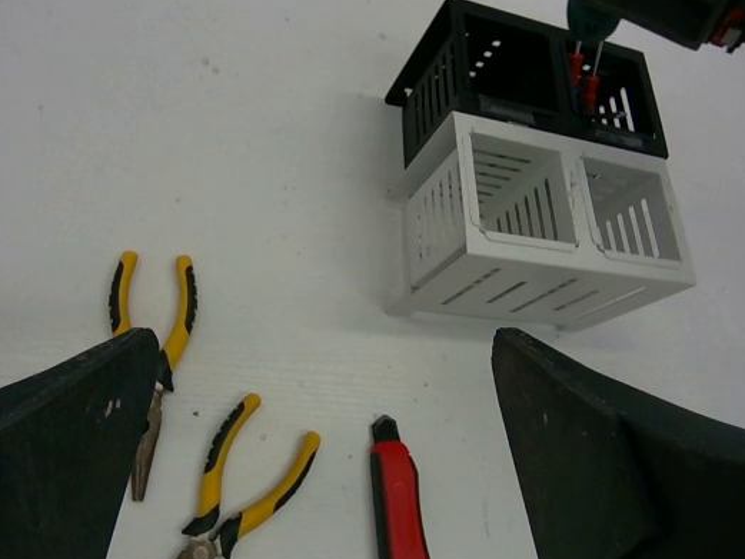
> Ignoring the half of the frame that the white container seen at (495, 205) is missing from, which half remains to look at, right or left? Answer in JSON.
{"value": "right"}
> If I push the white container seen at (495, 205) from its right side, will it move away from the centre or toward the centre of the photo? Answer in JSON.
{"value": "toward the centre"}
